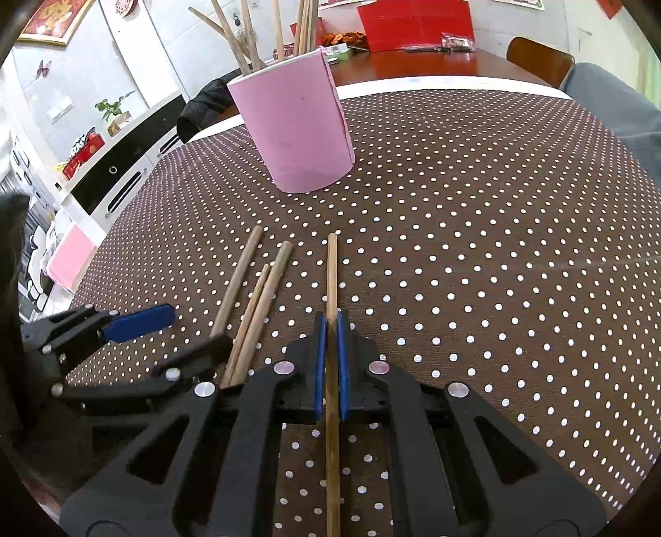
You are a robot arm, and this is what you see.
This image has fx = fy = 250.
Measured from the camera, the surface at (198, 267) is 19.1 centimeters away.
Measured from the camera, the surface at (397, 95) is 31.1 centimeters away.
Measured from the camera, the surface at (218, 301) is 16.4 centimeters away.
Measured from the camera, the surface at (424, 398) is 6.9 centimeters away.
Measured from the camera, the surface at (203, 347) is 9.9 centimeters away.
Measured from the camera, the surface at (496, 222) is 13.9 centimeters away.
